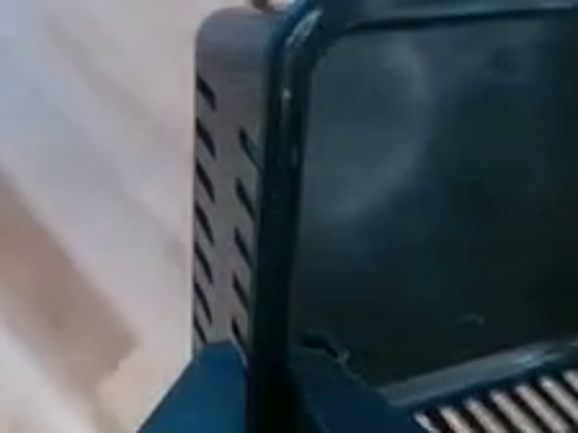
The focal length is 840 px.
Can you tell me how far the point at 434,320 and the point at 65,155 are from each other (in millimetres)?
269

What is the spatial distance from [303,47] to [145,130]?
1.064 ft

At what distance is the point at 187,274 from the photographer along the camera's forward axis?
38.0 cm

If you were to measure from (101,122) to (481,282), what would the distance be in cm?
27.2

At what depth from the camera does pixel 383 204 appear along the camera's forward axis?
15.8 centimetres

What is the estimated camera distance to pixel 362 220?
0.157 m

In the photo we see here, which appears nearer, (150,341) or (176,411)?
(176,411)

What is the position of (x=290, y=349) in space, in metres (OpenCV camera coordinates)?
(0.000, 0.016, 0.100)

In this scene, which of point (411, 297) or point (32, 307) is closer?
point (411, 297)

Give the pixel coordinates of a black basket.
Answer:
(574, 233)

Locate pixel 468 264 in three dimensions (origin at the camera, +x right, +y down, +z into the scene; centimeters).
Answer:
(3.5, 1.0, 17.1)

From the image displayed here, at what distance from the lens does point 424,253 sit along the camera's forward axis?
16.6cm

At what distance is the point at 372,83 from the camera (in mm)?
149

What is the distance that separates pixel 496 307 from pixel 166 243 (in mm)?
230

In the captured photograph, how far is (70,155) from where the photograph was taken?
0.398 m

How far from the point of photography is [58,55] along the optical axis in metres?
0.417

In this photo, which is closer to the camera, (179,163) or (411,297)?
(411,297)

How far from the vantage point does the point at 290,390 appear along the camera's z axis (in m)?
0.090
